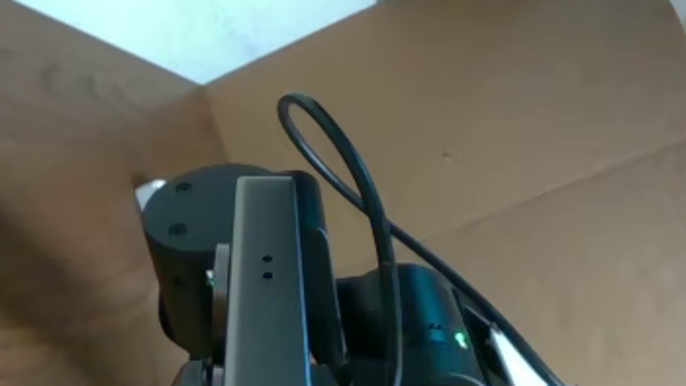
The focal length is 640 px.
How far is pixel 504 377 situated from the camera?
11.02 inches

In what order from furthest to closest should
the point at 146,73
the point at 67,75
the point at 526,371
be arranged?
the point at 146,73, the point at 67,75, the point at 526,371

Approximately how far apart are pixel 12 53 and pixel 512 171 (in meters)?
0.77

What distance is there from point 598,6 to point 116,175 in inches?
31.18

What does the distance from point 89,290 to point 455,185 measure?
2.215ft

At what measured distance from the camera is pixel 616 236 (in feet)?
3.37

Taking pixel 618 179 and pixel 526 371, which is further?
pixel 618 179

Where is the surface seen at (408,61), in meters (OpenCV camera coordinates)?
(0.110, -0.228, 1.115)

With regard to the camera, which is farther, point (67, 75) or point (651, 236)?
point (651, 236)

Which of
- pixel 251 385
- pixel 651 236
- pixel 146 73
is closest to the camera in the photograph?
pixel 251 385

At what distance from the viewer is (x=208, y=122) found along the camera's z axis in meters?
1.15

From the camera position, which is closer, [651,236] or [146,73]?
[146,73]

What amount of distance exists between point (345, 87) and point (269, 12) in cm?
21.8

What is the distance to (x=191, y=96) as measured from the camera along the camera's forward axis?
43.33 inches

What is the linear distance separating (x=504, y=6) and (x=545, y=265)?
42.8 cm

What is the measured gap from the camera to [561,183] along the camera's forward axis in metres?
1.05

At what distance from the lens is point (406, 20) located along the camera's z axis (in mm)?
1116

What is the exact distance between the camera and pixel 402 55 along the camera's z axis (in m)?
1.12

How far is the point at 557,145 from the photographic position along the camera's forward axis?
1.05 meters

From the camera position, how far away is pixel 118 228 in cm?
66.7

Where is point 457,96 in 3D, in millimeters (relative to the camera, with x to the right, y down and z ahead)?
(189, -163, 1093)

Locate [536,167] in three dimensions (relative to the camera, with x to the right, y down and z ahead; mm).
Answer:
(306, -42, 1058)

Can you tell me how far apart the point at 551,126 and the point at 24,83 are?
793 millimetres
